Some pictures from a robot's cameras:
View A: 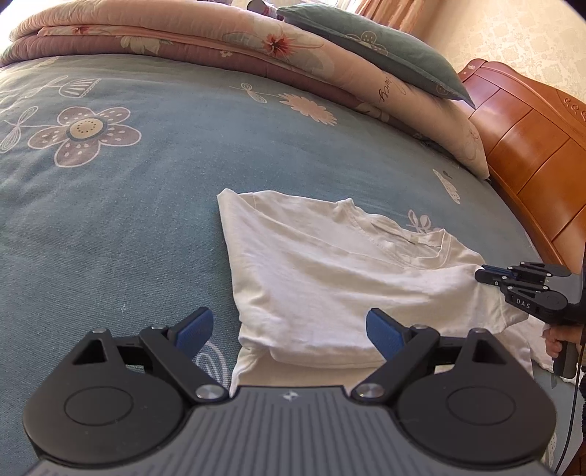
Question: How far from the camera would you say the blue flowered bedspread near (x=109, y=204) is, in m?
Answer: 0.212 meters

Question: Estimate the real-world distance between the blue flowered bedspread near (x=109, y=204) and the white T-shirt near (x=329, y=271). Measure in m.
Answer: 0.220 meters

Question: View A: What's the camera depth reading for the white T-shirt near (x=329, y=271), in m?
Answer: 0.259 meters

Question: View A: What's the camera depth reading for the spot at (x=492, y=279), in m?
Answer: 0.297 meters

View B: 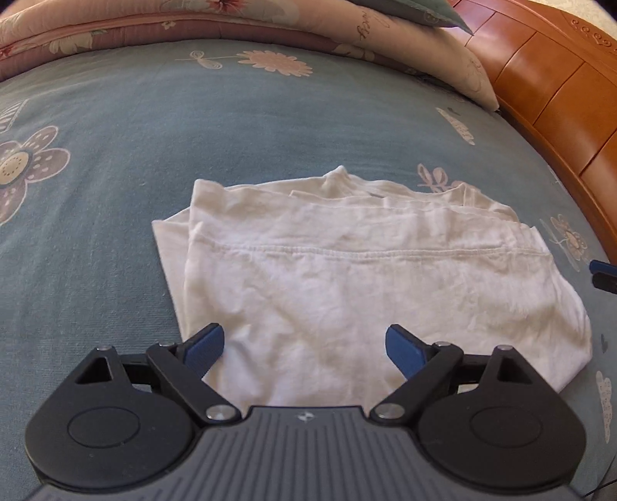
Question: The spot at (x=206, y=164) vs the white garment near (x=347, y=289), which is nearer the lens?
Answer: The white garment near (x=347, y=289)

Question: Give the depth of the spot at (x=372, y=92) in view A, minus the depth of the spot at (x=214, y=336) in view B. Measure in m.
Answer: 0.535 meters

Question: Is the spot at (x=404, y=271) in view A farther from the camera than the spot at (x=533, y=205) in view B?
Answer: No

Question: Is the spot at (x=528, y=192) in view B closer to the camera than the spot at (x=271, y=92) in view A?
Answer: Yes

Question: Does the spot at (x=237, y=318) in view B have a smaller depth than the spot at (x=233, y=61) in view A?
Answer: Yes

